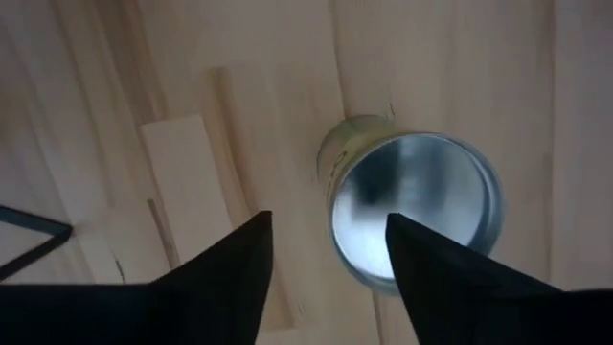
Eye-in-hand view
Estimate the sideways and vertical offset of the green can at (411, 206) from the gripper's line of sight. In cm, please.
Answer: 3 to the right; 0 up
How far does the camera sit from the green can at (411, 206) (cm)? Just the number.
Answer: 12
